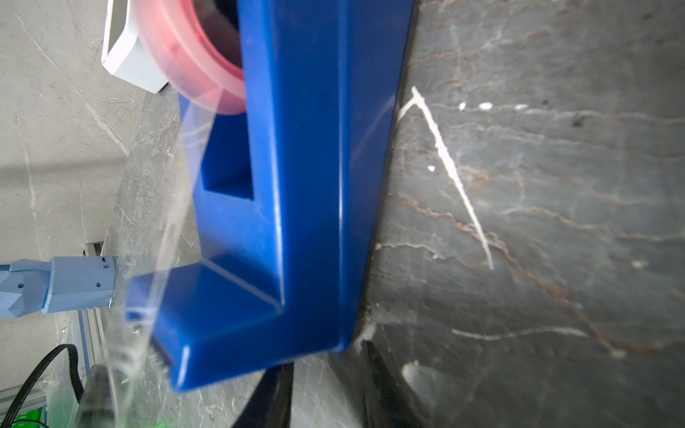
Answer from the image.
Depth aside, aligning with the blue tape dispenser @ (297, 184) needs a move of 1.1 centimeters to the left and 6.4 centimeters up.
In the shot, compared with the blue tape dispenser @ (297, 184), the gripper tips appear lower.
